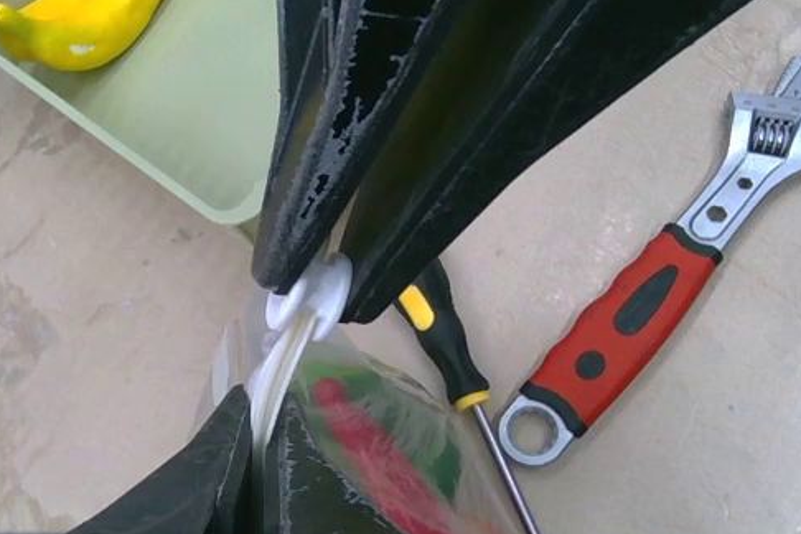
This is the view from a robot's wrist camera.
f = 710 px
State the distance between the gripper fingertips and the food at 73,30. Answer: about 15 inches
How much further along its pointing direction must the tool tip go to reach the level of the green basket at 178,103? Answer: about 12 inches
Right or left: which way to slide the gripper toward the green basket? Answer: left
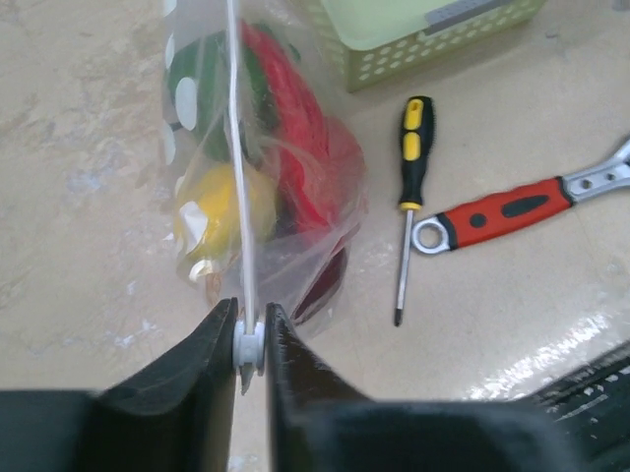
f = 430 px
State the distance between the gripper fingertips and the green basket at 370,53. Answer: about 11 inches
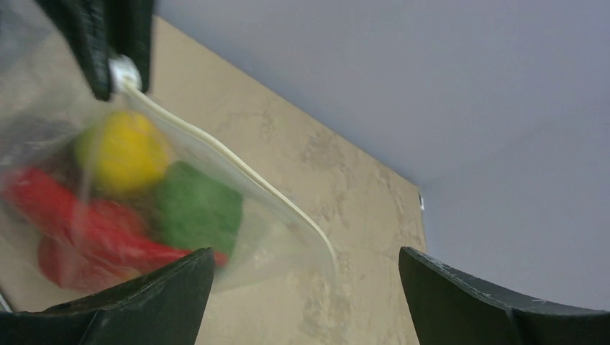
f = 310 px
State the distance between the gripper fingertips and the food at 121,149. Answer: about 7 inches
